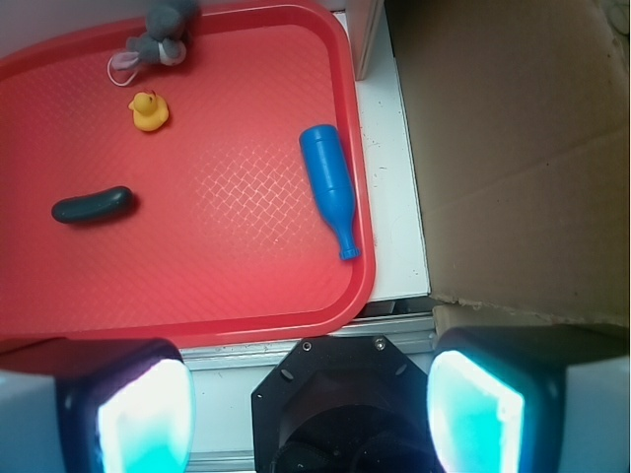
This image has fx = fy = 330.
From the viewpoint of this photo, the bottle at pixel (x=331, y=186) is 260 millimetres away.
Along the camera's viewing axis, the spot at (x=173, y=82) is 299 millimetres out.
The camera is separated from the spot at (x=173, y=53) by 274 millimetres.
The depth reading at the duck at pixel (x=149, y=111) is 279 millimetres.
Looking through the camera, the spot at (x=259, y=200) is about 288 millimetres away.
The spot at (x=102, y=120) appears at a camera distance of 298 millimetres.
